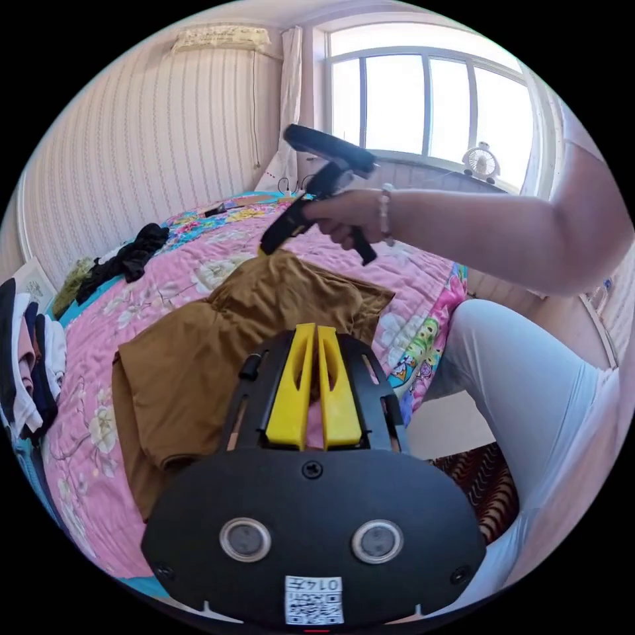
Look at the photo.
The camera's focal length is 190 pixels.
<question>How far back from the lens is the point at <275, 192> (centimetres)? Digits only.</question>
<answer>144.3</answer>
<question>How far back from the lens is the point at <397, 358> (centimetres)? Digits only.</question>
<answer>27.6</answer>
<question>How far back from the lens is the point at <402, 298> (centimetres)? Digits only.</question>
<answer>35.1</answer>
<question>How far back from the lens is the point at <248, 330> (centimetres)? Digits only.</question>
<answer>27.8</answer>
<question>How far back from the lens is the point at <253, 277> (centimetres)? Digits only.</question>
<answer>37.5</answer>
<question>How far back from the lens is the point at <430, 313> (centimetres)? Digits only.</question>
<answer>35.0</answer>
